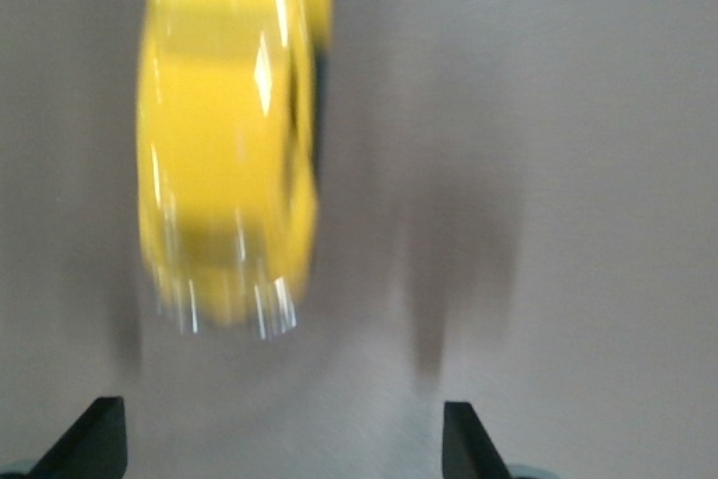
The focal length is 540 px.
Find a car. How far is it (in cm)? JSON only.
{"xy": [235, 109], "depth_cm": 11.2}
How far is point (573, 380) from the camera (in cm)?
16.5
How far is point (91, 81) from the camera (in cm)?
15.6
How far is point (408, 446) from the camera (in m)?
0.17
